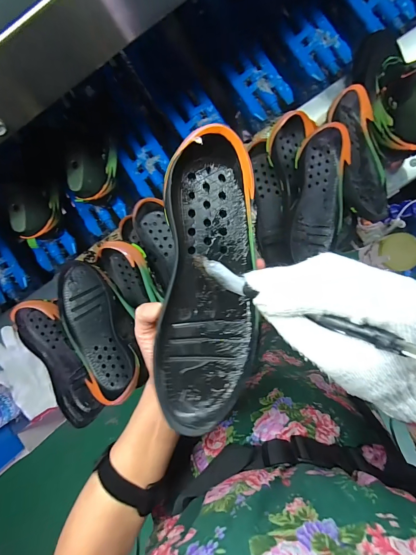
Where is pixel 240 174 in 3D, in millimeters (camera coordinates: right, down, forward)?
(30, -95, 273)

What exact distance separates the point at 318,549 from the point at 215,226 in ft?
0.789

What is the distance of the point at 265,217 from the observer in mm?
561

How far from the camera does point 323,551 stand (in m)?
0.172

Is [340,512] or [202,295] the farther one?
[202,295]

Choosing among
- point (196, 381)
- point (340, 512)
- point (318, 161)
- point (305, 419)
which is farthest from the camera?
point (318, 161)

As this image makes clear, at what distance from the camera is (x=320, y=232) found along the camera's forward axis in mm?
492

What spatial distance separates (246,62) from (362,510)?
2.376ft

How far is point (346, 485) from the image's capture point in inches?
8.82

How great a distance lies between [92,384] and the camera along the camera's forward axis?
48.7 centimetres

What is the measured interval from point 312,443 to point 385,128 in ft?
1.691

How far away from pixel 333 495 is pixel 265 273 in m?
0.168

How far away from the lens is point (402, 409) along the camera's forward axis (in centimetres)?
21.2

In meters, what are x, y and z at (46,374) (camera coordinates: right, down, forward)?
(-0.339, 0.203, 0.621)

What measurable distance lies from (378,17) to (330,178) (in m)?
0.388

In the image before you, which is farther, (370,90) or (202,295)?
(370,90)

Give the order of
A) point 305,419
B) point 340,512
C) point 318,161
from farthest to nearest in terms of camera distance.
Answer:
point 318,161, point 305,419, point 340,512

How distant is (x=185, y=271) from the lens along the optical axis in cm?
27.4

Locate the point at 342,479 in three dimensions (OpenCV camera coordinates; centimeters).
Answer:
(10.6, 16.0, 23.4)

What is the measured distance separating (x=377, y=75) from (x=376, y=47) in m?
0.056

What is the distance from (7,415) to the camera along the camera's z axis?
2.028 feet

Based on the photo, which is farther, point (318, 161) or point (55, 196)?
point (55, 196)

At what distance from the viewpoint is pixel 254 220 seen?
1.847 feet
